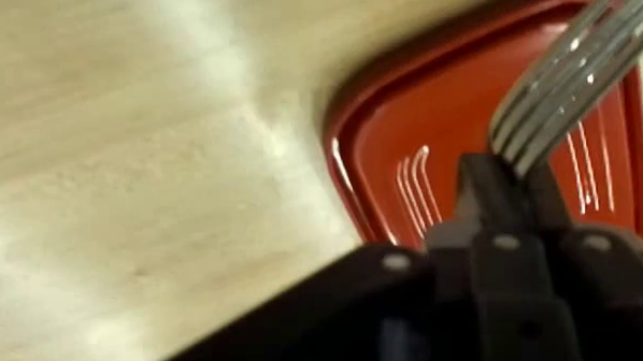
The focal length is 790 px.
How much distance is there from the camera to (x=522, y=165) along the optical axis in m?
0.158

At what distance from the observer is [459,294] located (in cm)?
12.2

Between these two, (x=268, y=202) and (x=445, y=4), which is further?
(x=268, y=202)

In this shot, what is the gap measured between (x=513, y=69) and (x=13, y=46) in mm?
150

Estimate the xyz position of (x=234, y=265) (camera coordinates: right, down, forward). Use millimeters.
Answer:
(-33, 32, 307)

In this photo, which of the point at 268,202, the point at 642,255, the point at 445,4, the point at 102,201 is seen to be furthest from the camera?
the point at 268,202

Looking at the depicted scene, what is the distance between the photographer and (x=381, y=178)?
27.1cm

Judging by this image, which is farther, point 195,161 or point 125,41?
point 195,161

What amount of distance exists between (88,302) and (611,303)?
22.9 centimetres

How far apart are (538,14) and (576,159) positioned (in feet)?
0.240

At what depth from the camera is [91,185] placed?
25.6 centimetres

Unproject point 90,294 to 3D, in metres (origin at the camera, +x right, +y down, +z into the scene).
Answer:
(-0.083, 0.041, 0.296)

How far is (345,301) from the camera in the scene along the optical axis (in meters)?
0.111

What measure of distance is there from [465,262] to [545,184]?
0.032 m

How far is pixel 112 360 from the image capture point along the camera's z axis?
33.0 cm

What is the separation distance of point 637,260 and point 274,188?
0.173 metres

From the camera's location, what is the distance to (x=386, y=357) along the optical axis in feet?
0.401

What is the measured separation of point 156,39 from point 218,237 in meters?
0.093

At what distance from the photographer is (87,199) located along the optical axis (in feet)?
0.854

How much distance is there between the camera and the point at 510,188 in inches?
5.86

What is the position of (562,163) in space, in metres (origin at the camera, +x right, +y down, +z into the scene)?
(0.092, -0.006, 0.295)

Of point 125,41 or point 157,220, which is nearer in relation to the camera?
point 125,41

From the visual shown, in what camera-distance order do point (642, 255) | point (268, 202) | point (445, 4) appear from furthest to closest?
point (268, 202) > point (445, 4) > point (642, 255)
